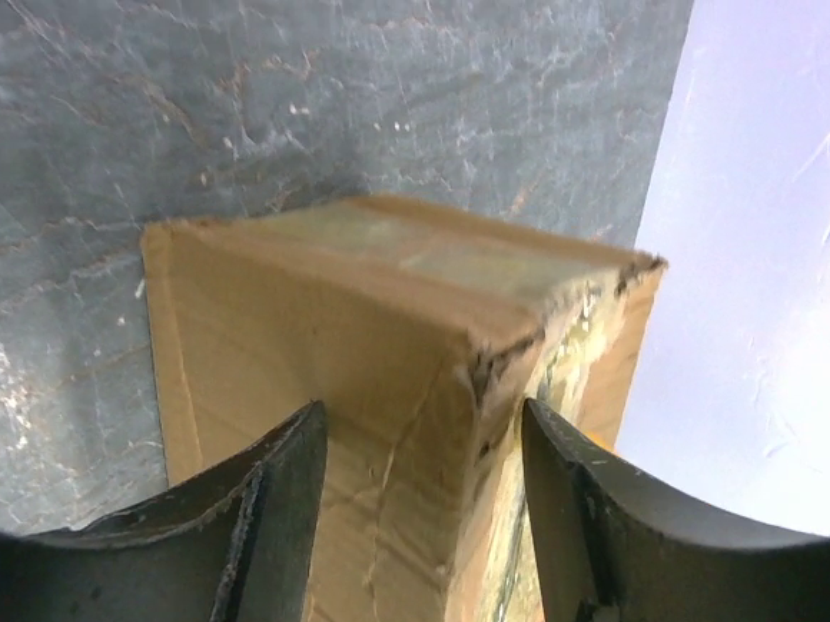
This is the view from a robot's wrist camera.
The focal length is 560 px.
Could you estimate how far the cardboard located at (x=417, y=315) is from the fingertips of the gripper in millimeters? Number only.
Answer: 37
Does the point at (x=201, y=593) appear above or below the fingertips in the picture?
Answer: below
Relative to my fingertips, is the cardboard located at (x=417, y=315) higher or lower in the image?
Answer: higher
